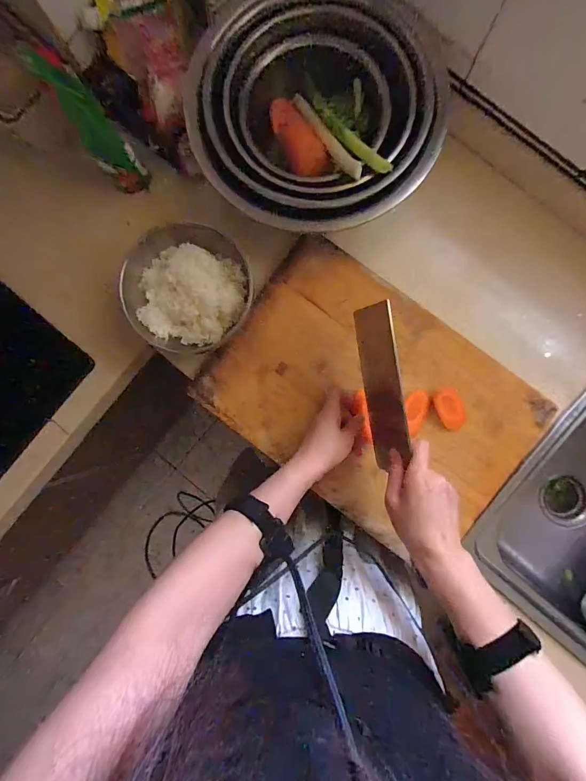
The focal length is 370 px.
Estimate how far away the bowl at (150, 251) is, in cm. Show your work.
Edges: (118, 288), (253, 288)
True size ≈ 19.0 cm
Size in pixels = 253 - 118 = 135 px
Depth = focal length × true size / size in pixels = 370 × 19.0 / 135 = 52.1 cm
